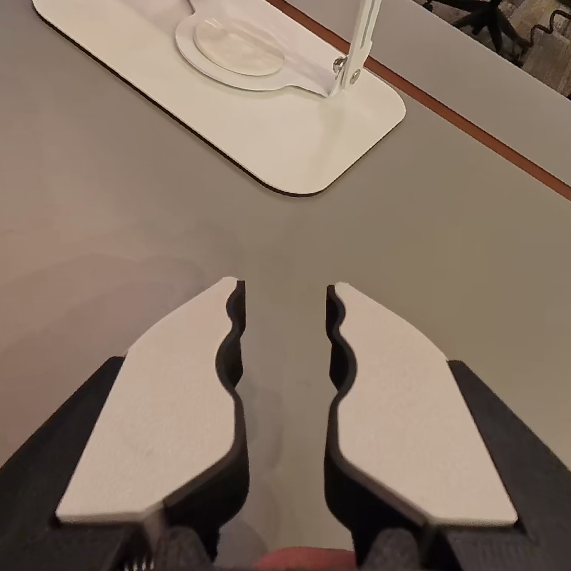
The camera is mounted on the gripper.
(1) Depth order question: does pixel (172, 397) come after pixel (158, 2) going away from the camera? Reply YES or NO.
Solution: NO
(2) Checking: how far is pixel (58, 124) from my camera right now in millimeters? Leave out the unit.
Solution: 227
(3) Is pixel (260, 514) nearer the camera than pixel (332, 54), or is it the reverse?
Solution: pixel (260, 514)
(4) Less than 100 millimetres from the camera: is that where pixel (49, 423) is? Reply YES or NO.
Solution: YES
